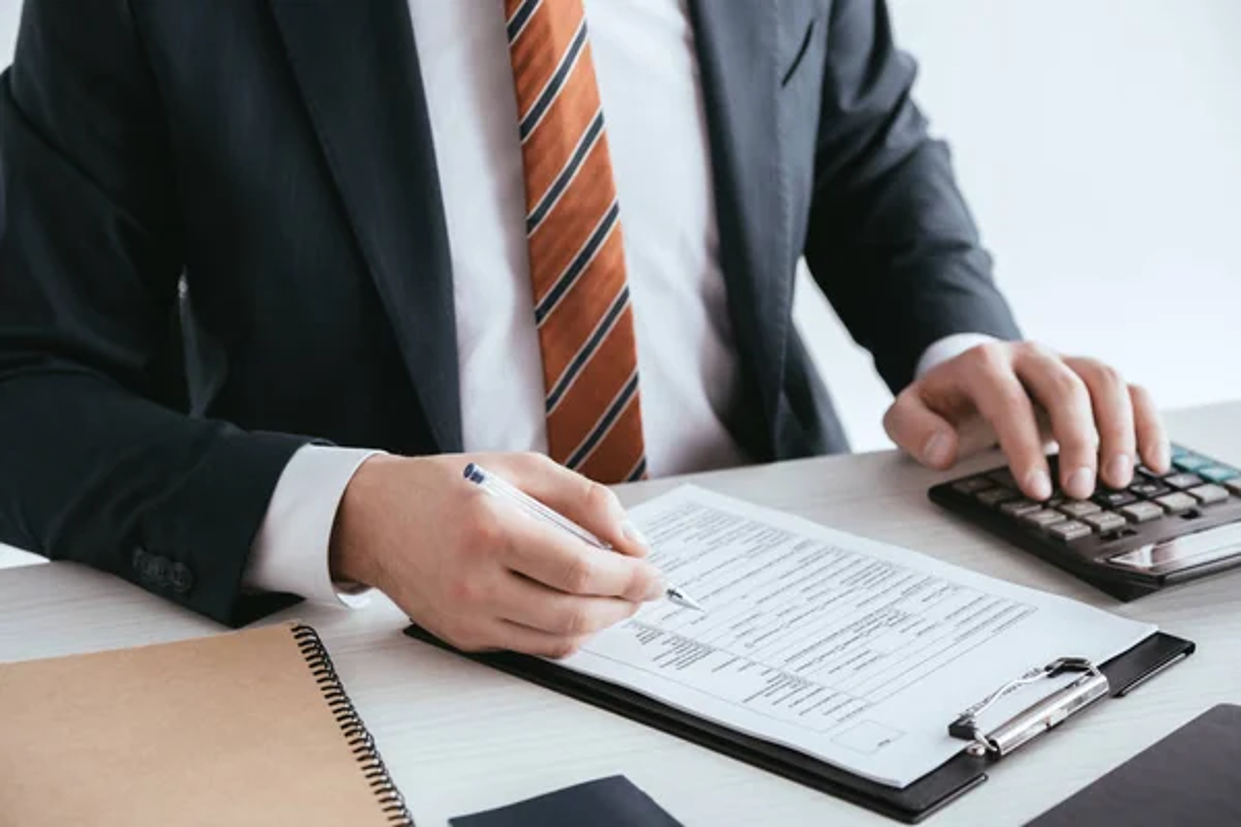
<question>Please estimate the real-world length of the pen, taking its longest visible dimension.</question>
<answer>0.14 meters</answer>
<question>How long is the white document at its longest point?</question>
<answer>0.29 meters</answer>
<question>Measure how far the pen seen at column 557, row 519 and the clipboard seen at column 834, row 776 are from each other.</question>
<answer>0.20 meters</answer>
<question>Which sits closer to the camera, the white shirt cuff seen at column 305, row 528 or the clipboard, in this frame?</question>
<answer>The clipboard</answer>
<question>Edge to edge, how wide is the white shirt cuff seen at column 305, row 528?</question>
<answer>0.08 meters</answer>
